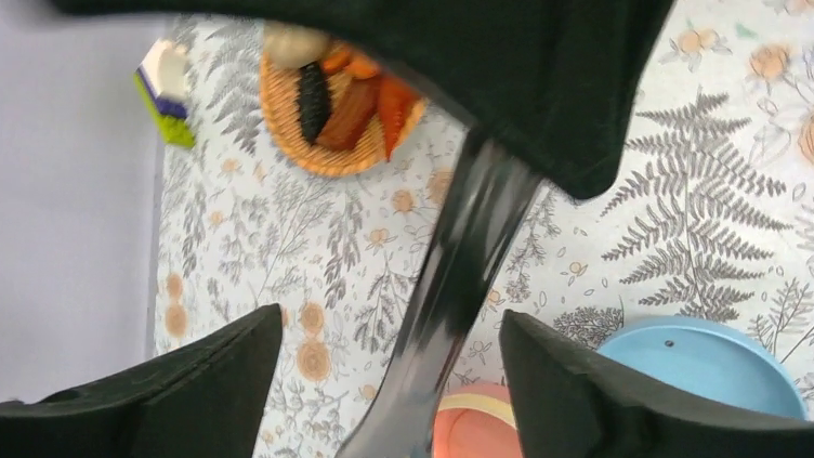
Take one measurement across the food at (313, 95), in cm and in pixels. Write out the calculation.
Physical size ~ 6.4 cm
Edges: (309, 63), (318, 135)
Size in the image = sqrt((318 - 309)**2 + (135 - 63)**2) = 73 px
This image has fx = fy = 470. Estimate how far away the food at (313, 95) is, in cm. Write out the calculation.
Distance from the camera = focal length * physical size / size in the image = 470 * 6.4 / 73 = 41.2 cm
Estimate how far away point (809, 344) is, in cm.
26.6
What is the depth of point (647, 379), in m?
0.090
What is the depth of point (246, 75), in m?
0.467
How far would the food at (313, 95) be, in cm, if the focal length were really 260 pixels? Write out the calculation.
Distance from the camera = focal length * physical size / size in the image = 260 * 6.4 / 73 = 22.8 cm
